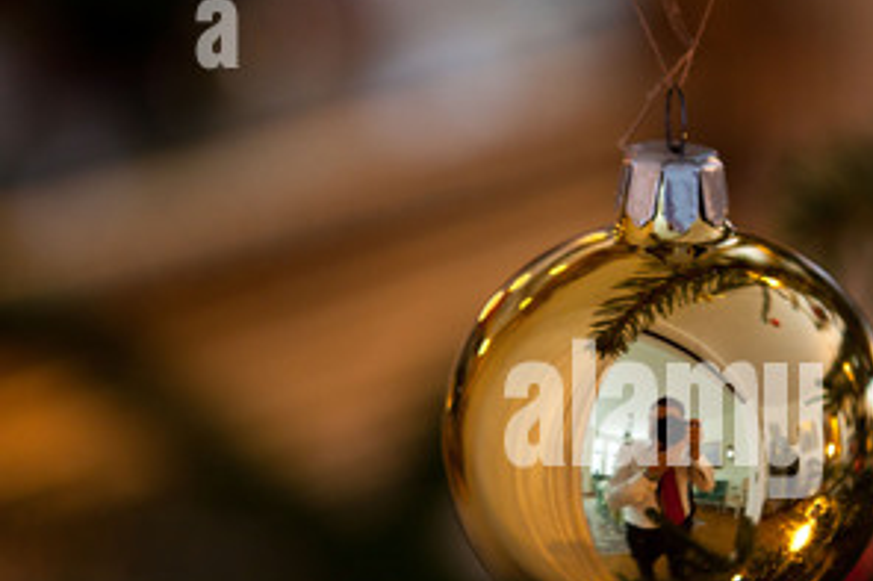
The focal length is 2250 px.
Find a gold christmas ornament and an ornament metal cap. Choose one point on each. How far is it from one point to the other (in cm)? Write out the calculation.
Gold christmas ornament: pixel (668, 426), depth ~ 28.7 cm
Ornament metal cap: pixel (673, 190), depth ~ 30.7 cm
Gap in the image plane ~ 3.2 cm
Depth gap = 30.7 - 28.7 = 2.0 cm
Distance = sqrt(gap in the image plane**2 + depth gap**2) = sqrt(3.2**2 + 2.0**2) = 3.8 cm
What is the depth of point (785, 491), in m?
0.29
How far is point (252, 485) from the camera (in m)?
0.45
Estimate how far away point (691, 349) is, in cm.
28.8
